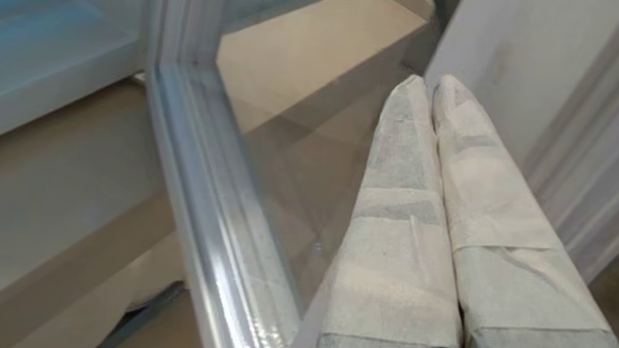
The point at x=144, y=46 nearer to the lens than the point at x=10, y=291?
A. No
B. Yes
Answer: A. No
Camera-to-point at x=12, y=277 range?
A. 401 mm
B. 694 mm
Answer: A. 401 mm
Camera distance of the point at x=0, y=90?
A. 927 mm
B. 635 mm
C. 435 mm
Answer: C. 435 mm
